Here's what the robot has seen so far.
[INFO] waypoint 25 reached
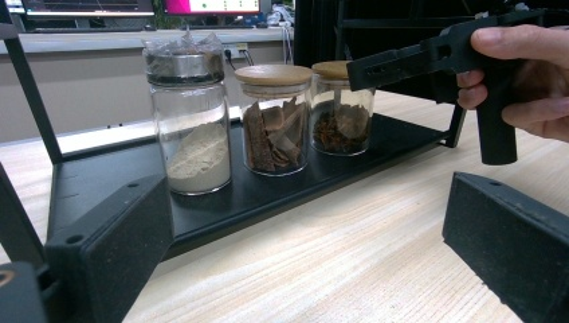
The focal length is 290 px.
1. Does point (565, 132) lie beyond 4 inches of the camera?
yes
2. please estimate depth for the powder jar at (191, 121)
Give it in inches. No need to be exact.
8 inches
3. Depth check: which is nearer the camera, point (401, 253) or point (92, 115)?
point (401, 253)
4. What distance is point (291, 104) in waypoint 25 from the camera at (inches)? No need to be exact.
9 inches
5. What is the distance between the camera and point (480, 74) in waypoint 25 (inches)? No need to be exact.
8 inches
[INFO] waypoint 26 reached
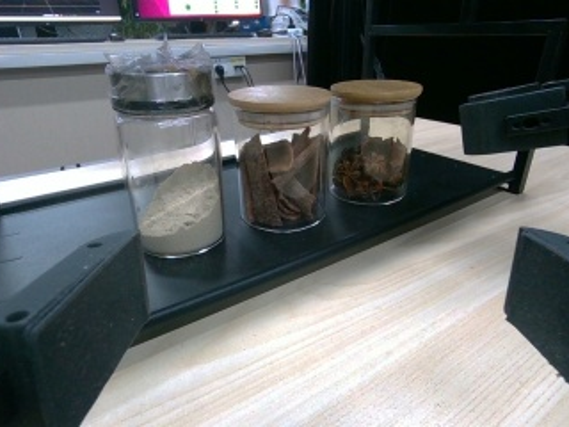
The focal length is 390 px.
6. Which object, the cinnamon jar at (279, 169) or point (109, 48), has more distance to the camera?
point (109, 48)
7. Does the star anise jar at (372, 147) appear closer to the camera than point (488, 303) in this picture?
no
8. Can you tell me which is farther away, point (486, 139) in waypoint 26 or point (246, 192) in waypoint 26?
point (246, 192) in waypoint 26
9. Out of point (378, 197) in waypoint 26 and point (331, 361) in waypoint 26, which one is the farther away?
point (378, 197) in waypoint 26
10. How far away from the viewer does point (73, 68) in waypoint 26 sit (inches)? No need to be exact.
55 inches
